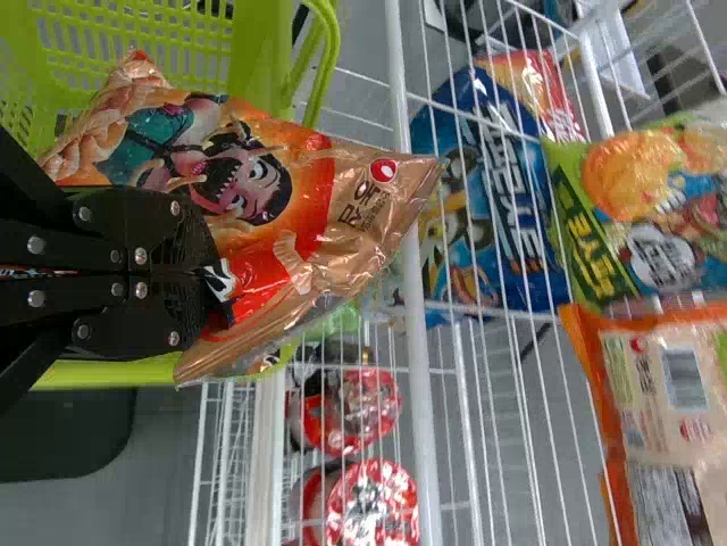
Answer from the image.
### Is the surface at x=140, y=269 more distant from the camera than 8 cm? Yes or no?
Yes.

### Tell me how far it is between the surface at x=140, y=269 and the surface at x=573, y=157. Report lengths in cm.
Approx. 33.3 cm.

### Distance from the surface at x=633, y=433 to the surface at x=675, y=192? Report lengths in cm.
Approx. 16.6 cm.

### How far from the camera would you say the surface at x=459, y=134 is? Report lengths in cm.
Approx. 45.8 cm.

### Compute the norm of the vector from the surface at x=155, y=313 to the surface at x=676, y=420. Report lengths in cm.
Approx. 27.8 cm.

